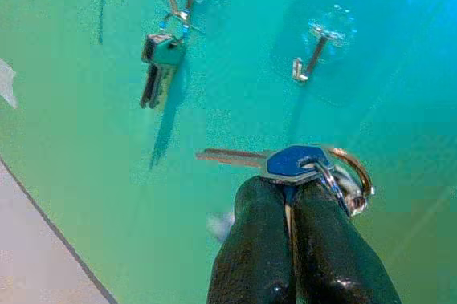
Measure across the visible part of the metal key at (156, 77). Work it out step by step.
Actual size ≈ 4.7 cm
Edges: (149, 107), (167, 35)
Size in pixels = √((167 − 149)² + (107 − 35)²) = 74 px
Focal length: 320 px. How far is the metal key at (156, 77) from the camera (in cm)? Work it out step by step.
Depth = focal length × actual size ÷ size in pixels = 320 × 4.7 ÷ 74 = 20.3 cm
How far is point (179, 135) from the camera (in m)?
0.211
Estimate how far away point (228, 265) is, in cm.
6.5
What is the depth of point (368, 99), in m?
0.139
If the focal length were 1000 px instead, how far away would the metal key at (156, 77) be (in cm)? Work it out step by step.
Depth = focal length × actual size ÷ size in pixels = 1000 × 4.7 ÷ 74 = 63.5 cm
